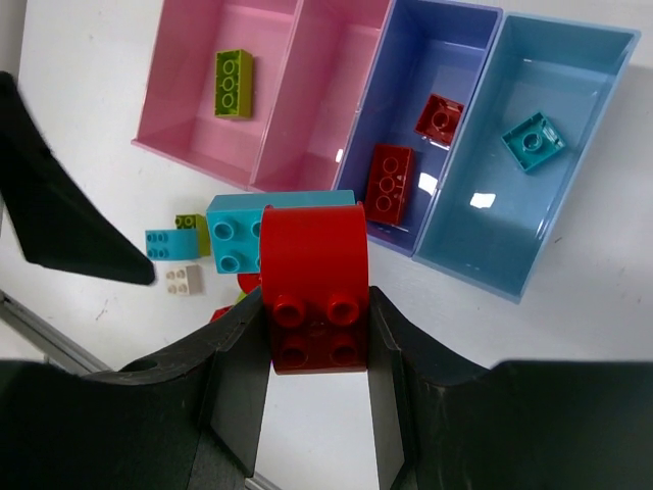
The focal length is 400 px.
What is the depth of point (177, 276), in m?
0.45
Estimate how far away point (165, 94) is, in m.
0.40
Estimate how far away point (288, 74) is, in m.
0.32
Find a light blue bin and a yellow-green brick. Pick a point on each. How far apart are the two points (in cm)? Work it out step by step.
Light blue bin: at (556, 68), depth ≈ 29.1 cm
Yellow-green brick: at (235, 65), depth ≈ 38.8 cm
Gap across the image ≈ 26.4 cm
Depth gap = 38.8 - 29.1 = 9.7 cm
Straight-line distance = sqrt(gap across the image^2 + depth gap^2) = sqrt(26.4^2 + 9.7^2) = 28.1 cm
